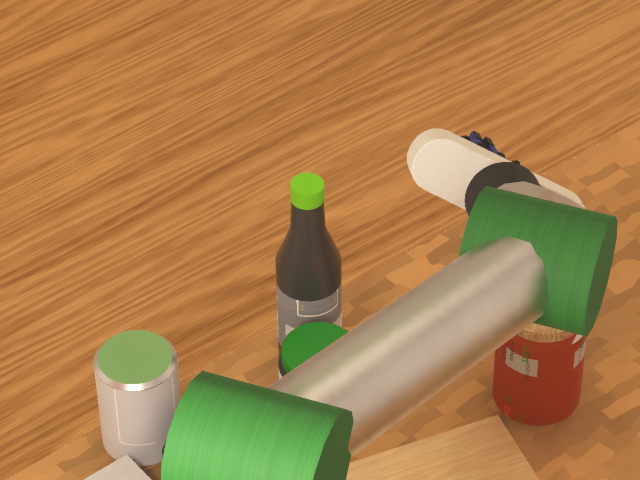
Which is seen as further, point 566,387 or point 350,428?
point 566,387

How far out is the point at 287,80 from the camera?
3317mm

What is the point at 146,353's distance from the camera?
1.915 metres

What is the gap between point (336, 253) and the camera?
6.390 ft

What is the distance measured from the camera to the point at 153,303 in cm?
297.2

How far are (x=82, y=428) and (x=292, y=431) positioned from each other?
4.996 ft

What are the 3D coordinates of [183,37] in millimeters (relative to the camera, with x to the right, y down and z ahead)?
(-215, -318, 3396)

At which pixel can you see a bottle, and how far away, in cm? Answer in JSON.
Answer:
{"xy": [307, 262], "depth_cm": 192.9}

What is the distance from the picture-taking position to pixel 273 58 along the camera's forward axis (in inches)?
132.13

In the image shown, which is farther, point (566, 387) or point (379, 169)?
point (379, 169)

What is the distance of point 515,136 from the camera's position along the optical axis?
321.8 centimetres

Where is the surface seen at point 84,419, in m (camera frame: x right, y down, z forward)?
(-0.307, 0.234, 2.819)

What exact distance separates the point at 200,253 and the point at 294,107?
0.342m

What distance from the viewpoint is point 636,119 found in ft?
10.642

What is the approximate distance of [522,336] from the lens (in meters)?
1.919

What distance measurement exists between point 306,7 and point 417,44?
0.199m

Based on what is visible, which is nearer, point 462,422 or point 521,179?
point 521,179

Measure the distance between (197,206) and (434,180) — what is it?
147.4 cm
